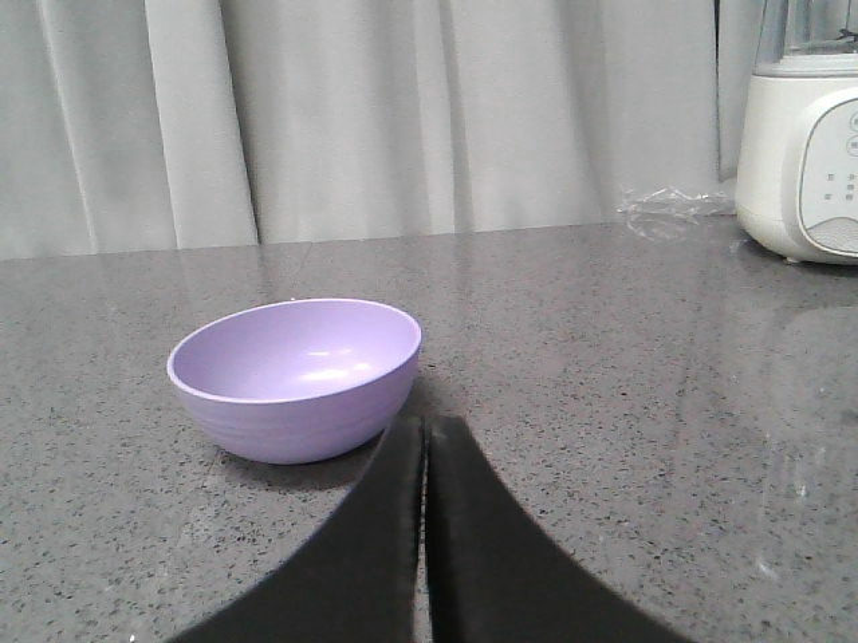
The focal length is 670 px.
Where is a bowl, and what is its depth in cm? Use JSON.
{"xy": [296, 377], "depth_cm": 40.6}
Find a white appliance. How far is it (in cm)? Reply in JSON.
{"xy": [805, 149], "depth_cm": 54.8}
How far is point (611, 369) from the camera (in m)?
0.438
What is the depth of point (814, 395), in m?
0.392
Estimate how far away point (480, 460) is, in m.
0.099
